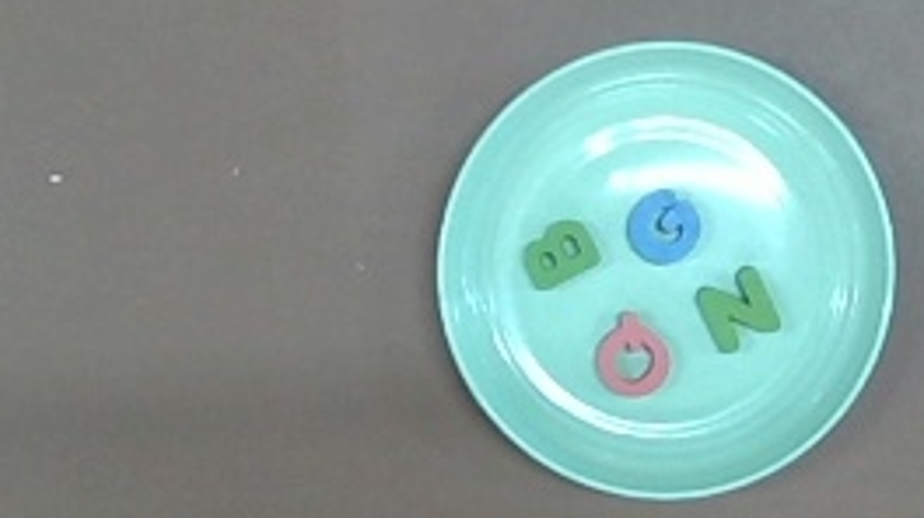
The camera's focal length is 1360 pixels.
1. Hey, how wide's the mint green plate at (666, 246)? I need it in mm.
197 mm.
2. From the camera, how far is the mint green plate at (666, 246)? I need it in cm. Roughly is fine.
60 cm.
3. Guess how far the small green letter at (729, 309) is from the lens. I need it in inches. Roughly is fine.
24 in.
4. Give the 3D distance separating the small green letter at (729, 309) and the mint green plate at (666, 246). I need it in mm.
40 mm.
